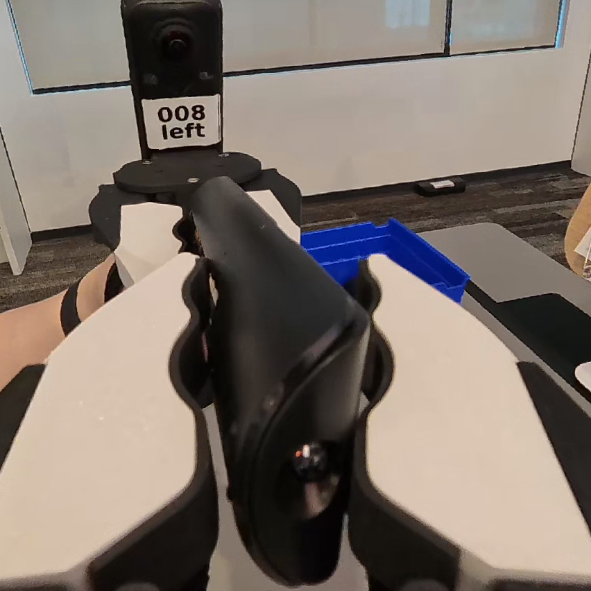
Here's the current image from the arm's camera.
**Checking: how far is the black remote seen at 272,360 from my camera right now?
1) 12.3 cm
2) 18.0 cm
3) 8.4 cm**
3

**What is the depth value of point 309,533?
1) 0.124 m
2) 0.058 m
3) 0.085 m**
3

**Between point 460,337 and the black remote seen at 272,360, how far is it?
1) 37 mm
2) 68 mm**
1

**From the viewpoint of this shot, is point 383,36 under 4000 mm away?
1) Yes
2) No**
1

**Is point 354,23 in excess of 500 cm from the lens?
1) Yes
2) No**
2

